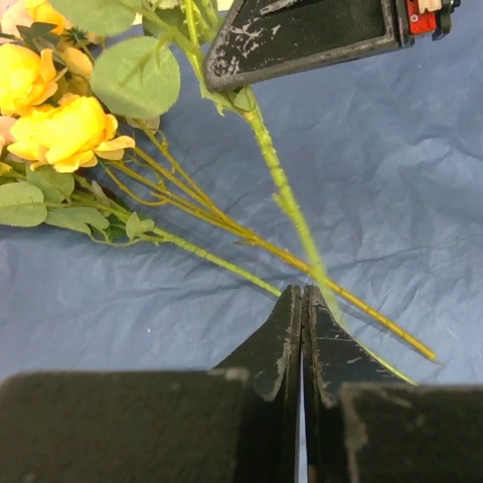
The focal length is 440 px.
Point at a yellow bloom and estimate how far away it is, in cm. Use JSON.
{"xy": [62, 135], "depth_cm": 29.9}
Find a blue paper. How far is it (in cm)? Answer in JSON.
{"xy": [454, 195], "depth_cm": 35.6}
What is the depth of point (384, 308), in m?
0.34
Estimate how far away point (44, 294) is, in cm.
33.6
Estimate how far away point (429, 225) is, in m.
0.35
